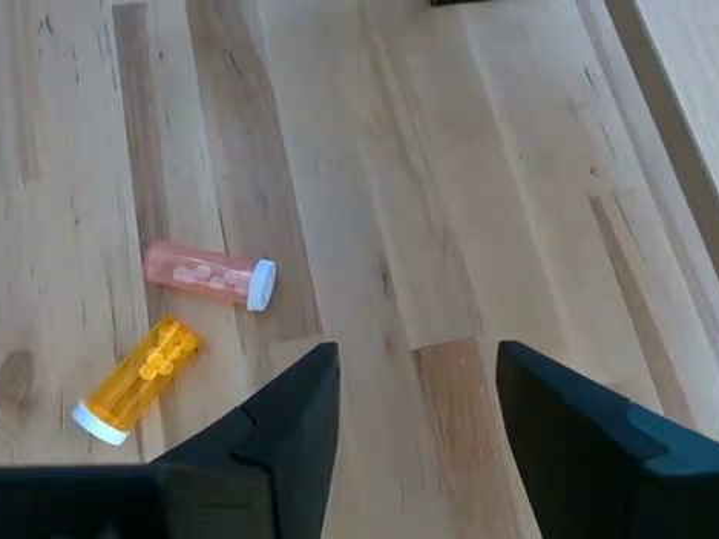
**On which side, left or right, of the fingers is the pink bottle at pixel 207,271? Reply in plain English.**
Looks like left.

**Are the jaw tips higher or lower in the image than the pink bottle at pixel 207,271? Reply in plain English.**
The jaw tips are lower in the image.

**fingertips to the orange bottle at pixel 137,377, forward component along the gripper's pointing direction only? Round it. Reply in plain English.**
Around 11 cm to go.

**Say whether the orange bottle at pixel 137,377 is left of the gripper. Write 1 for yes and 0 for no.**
1

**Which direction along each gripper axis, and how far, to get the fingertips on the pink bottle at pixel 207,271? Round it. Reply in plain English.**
The fingertips will meet the pink bottle at pixel 207,271 after a gripper-frame move of 10 cm left, 3 cm down and 15 cm forward.

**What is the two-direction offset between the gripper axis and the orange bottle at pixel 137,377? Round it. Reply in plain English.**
The gripper should go 13 cm left and 7 cm down.

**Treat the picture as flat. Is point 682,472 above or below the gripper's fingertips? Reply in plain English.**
Point 682,472 appears below the gripper's fingertips in the picture.

